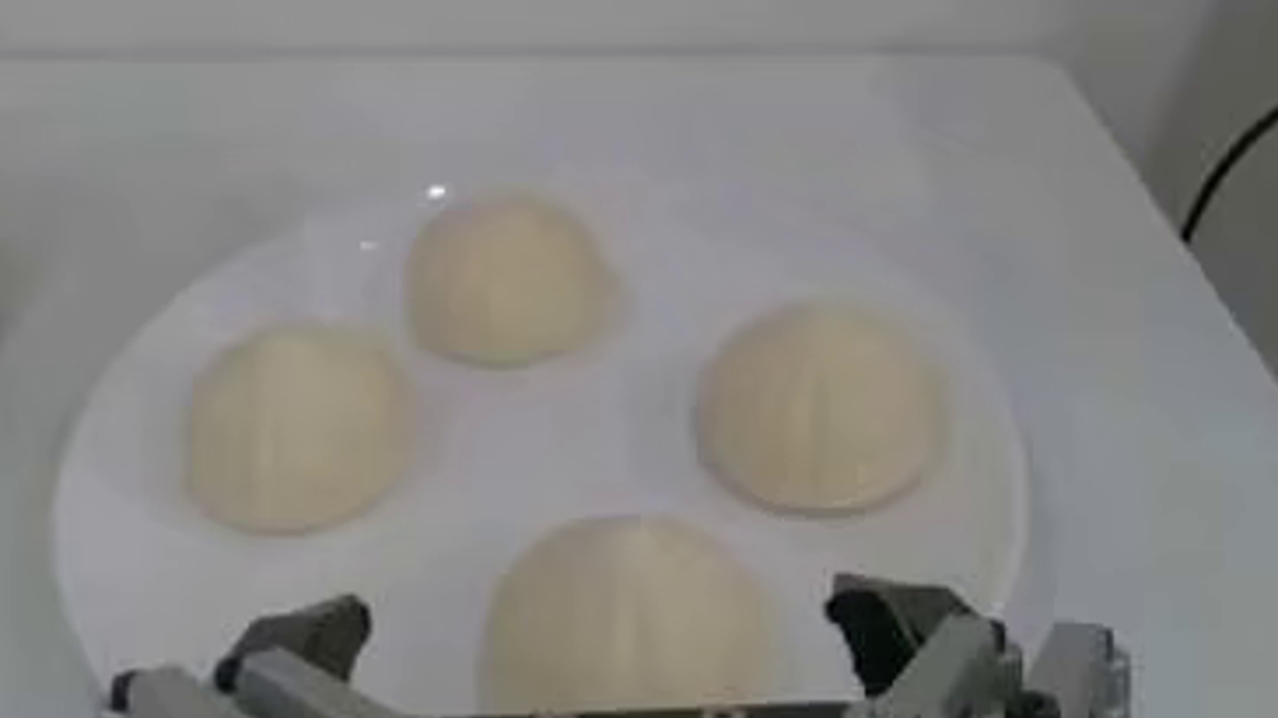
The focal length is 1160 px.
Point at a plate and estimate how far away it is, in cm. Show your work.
Position in the image: (554, 439)
Edge pixels: (65, 460), (1013, 423)
Apparent size = sqrt((1013 - 65)^2 + (460 - 423)^2) = 949 px
True size ≈ 32.1 cm
Distance from the camera = focal length * true size / apparent size = 1160 * 32.1 / 949 = 39.2 cm
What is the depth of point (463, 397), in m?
0.435
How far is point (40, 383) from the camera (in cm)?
46.0
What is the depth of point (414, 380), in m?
0.444
